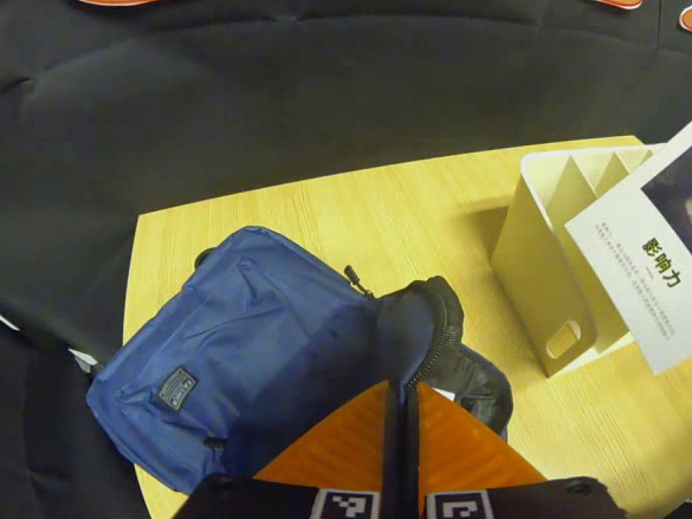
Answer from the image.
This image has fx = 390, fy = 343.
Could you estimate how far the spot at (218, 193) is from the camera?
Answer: 610 millimetres.
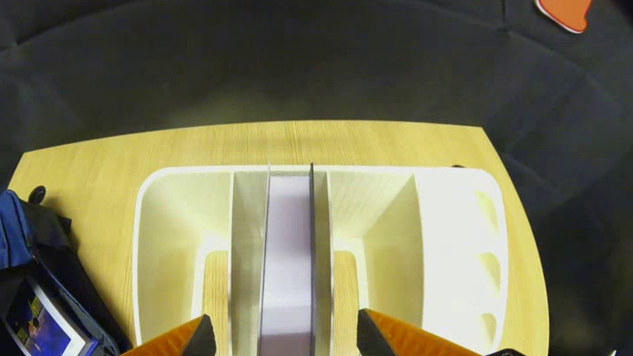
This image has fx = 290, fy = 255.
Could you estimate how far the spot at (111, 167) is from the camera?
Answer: 410 millimetres.
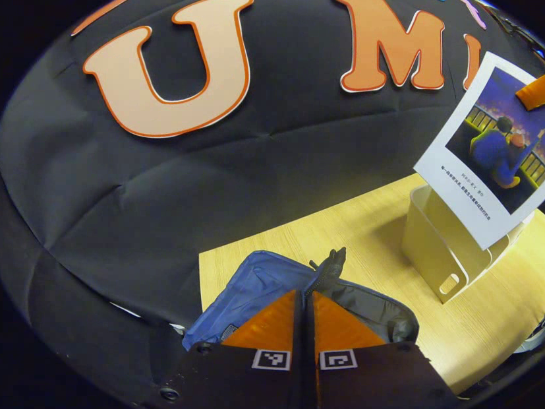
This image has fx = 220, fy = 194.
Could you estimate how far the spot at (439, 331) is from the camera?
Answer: 266 millimetres.
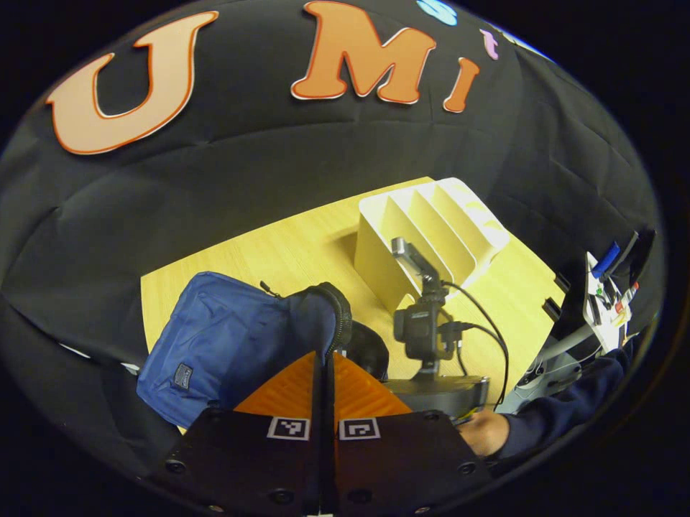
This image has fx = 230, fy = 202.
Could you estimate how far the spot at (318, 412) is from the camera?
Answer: 75 millimetres.
